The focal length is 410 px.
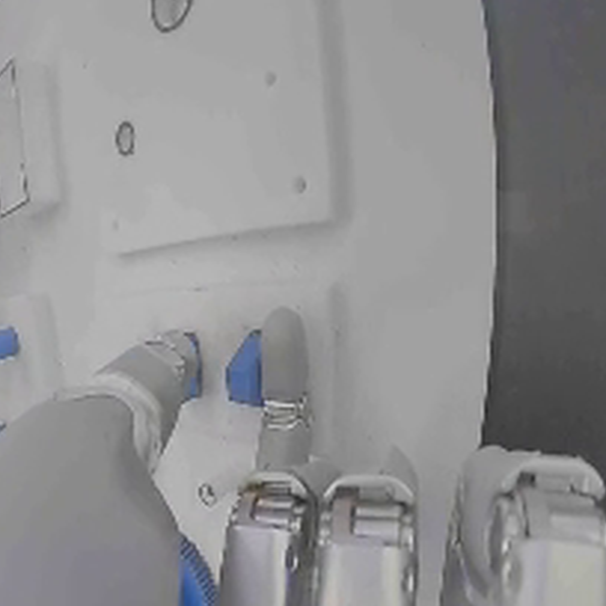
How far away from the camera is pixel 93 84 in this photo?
171 millimetres

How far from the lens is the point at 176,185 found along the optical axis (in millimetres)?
157

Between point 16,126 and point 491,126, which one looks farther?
point 16,126

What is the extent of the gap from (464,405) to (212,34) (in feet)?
0.455

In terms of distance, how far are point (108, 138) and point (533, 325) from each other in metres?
0.181

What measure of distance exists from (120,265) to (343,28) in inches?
5.18

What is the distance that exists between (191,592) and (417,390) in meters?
0.139

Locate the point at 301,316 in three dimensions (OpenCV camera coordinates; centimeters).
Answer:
(-0.1, 0.4, 14.3)

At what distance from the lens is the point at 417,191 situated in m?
0.131

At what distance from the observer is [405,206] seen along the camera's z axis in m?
0.133

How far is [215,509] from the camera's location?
181 mm

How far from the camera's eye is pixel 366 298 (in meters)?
0.142

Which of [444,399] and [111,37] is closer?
[444,399]

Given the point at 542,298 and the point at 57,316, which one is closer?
the point at 542,298

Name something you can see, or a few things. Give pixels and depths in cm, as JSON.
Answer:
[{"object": "small blue peg", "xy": [245, 369], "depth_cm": 13.4}]

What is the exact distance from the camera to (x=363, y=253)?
0.461 feet

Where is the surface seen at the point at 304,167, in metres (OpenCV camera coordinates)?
(0.001, -0.036, 0.136)

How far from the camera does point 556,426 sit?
0.409 ft
